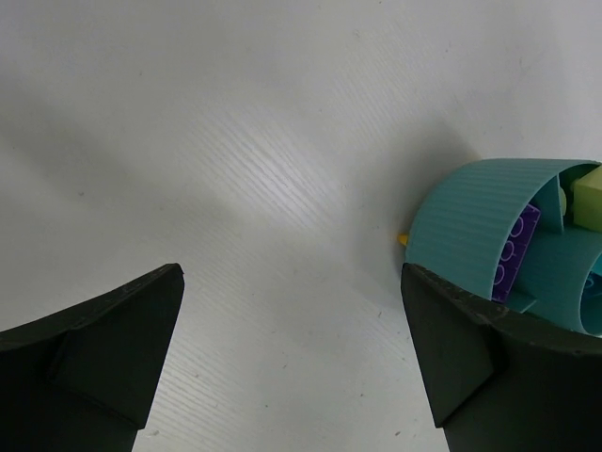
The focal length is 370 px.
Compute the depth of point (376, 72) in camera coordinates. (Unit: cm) About 25.4 centimetres
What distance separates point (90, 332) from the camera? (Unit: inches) About 3.5 inches
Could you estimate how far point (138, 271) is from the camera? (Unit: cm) About 21.4 centimetres
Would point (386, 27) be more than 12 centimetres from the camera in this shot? Yes
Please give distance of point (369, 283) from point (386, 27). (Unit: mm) About 185 millimetres
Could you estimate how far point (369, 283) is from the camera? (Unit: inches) About 11.4 inches
